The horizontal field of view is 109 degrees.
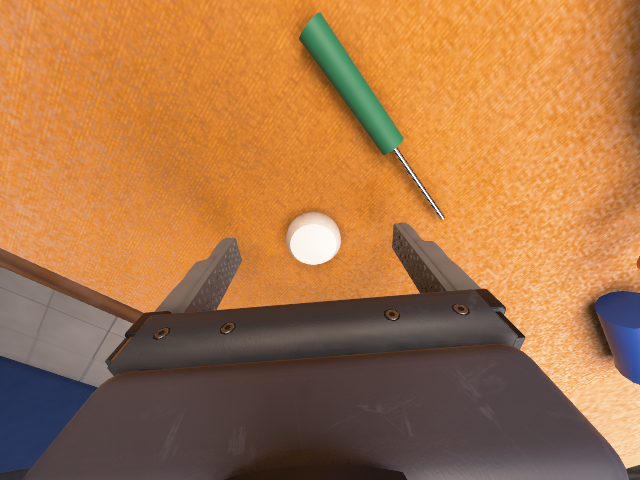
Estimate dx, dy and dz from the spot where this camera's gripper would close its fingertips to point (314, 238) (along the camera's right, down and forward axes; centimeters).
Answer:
(-0.1, -0.3, 0.8)

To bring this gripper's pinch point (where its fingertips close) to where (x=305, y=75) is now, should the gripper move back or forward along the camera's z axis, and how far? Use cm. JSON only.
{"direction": "back", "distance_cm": 2.7}

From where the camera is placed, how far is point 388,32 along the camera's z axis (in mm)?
129

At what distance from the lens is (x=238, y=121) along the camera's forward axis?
0.148 m

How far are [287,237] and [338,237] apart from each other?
1.57 inches

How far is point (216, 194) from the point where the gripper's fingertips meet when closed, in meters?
0.083

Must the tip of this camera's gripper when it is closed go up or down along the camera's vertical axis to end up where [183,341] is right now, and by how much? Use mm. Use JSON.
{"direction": "down", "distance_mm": 28}

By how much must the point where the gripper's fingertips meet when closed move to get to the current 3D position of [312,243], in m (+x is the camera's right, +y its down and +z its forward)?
(-0.002, 0.001, 0.010)

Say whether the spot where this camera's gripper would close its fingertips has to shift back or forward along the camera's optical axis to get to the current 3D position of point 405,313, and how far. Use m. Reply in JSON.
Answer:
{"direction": "back", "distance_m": 0.095}

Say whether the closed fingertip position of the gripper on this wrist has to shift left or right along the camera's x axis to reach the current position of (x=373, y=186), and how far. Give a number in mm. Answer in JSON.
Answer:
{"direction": "right", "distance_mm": 44}

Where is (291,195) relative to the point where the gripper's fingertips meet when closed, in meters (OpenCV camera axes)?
(-0.018, -0.036, 0.008)

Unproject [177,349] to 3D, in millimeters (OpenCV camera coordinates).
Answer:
(-41, 31, 64)

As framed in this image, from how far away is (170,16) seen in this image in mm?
124

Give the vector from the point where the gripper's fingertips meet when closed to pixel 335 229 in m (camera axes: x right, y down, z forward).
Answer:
(0.015, -0.010, 0.011)

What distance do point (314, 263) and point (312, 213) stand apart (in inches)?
1.60

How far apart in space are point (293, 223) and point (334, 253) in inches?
1.59

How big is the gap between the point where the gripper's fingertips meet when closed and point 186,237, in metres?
0.109

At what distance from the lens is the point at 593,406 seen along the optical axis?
330 mm

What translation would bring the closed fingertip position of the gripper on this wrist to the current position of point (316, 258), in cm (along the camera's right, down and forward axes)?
(0.1, 1.3, 1.7)

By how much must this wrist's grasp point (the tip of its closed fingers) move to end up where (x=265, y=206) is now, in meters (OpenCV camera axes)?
(-0.039, -0.028, 0.012)
